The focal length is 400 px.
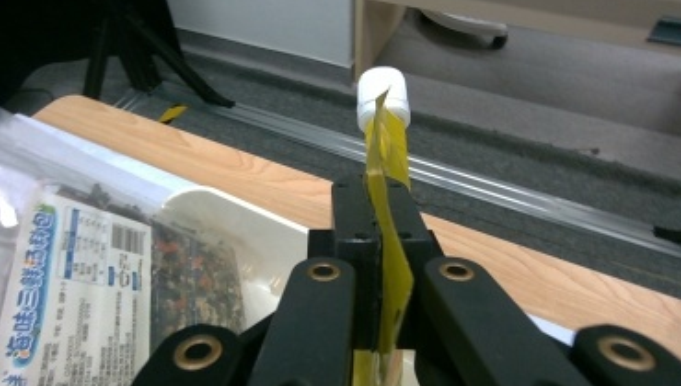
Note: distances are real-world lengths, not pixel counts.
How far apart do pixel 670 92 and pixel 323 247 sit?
1777 mm

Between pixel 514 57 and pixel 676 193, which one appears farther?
pixel 514 57

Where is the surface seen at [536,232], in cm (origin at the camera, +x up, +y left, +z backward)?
(-10.4, -51.7, -106.9)

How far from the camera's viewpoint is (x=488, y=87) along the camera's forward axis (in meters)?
1.43

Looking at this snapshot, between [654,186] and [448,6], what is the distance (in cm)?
77.9

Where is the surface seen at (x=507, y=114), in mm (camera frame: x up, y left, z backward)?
(262, -556, -1341)

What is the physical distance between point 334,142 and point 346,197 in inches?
48.03

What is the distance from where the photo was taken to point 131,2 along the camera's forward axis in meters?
1.29

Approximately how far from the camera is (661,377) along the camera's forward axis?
0.05m

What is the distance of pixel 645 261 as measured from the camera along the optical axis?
1.01 metres

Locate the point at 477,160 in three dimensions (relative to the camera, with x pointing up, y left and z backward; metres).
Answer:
(0.098, -0.415, -1.221)

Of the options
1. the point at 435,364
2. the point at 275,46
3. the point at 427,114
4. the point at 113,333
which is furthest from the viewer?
the point at 275,46

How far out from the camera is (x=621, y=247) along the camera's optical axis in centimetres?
103.3

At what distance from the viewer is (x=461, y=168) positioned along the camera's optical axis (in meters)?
1.21

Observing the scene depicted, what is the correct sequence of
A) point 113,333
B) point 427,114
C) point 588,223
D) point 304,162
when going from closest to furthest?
point 113,333 → point 588,223 → point 304,162 → point 427,114

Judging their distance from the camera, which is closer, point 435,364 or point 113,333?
point 435,364

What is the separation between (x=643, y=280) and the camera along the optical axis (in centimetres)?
97.9

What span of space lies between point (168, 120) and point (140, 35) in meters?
0.30

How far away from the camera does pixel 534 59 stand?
1534mm

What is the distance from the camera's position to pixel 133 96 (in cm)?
149.1

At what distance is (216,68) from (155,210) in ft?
4.92

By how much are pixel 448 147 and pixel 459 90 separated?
0.29m

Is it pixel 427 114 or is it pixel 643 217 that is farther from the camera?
pixel 427 114
